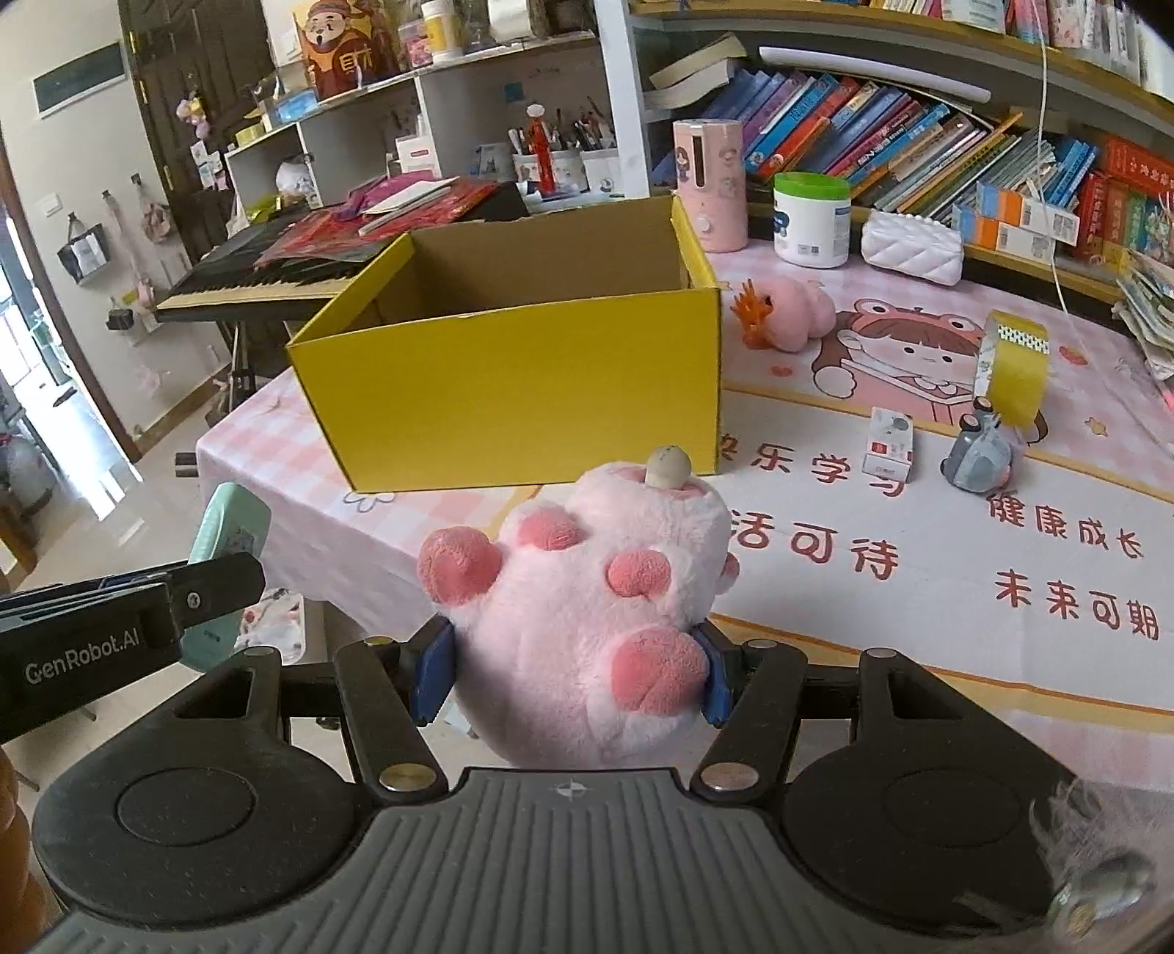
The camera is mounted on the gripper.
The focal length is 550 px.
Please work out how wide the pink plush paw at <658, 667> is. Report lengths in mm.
Approximately 19 mm
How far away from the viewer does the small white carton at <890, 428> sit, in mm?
Approximately 309 mm
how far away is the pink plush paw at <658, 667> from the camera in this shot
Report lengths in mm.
Approximately 102 mm
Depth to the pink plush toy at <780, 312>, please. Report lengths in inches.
Approximately 15.7 in
